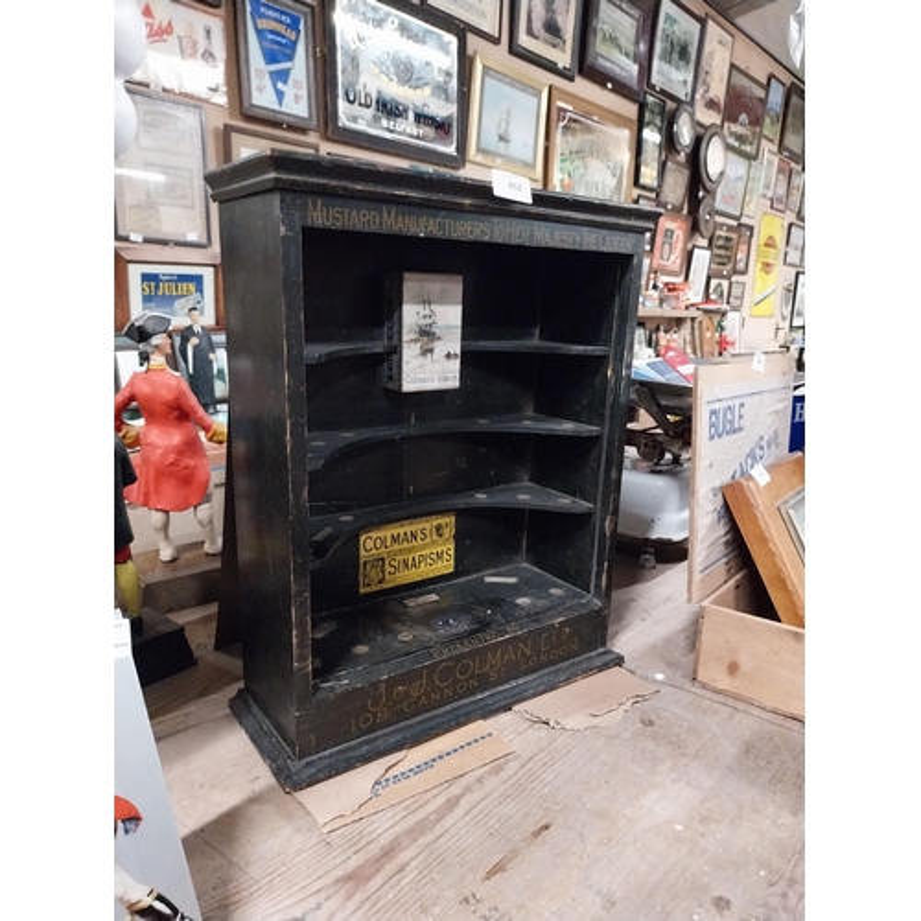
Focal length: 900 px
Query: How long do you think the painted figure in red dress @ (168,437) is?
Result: approx. 34.1cm
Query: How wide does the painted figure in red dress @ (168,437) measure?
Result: approx. 14.1cm
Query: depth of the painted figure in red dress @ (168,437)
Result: approx. 124.2cm
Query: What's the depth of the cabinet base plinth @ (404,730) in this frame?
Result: approx. 111.2cm
